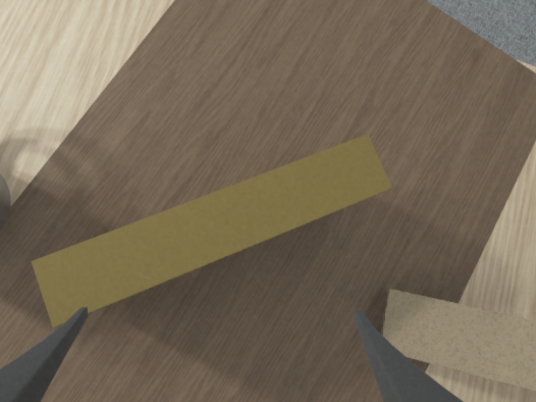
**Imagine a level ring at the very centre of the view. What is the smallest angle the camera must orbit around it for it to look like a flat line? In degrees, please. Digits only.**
77

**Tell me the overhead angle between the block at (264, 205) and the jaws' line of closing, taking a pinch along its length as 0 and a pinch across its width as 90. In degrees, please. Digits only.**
23

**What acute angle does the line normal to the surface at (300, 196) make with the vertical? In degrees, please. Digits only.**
0

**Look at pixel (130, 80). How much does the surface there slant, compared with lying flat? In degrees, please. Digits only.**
0

